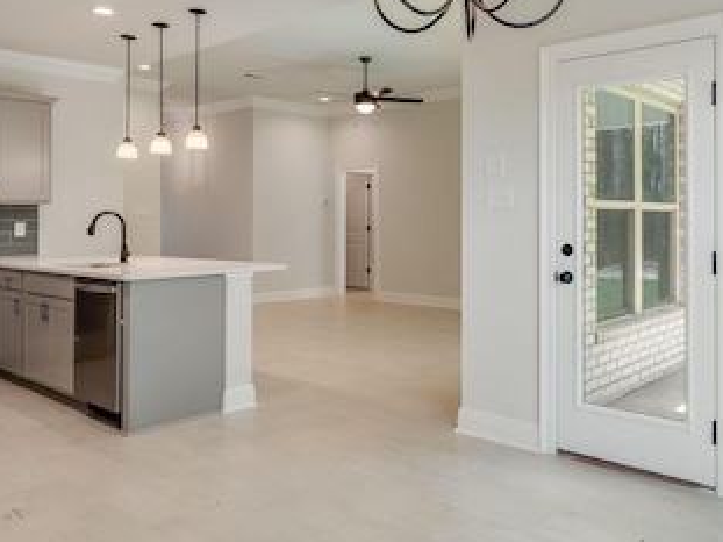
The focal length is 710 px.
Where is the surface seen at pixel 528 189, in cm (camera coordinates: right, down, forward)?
(90, -43, 365)

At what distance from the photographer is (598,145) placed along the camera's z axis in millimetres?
3378

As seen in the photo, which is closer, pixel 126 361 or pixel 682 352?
pixel 682 352

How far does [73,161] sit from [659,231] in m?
5.48

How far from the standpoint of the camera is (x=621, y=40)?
317 centimetres

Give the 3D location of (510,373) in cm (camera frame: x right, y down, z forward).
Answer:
(83, 56, 383)

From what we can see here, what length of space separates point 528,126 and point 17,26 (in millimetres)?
4153

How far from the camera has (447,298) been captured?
9680 mm

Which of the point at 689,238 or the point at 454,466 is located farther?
the point at 454,466

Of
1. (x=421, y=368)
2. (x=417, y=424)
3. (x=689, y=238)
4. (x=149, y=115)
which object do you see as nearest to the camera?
(x=689, y=238)

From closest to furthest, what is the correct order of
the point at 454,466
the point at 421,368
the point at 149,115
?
1. the point at 454,466
2. the point at 421,368
3. the point at 149,115

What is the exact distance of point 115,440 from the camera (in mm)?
4234

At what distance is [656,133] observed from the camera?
3144 mm

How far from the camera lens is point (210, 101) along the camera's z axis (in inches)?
410

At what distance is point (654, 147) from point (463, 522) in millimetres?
1883

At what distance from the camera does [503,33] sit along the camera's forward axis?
371cm

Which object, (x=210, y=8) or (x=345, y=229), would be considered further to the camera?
(x=345, y=229)

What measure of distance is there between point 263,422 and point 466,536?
6.46 ft

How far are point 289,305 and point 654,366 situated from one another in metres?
7.06

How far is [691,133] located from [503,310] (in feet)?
4.53

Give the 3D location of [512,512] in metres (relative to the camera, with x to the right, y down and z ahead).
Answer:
(0.65, 1.01, 2.98)

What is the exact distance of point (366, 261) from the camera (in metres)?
11.9

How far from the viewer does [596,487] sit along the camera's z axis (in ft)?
10.5
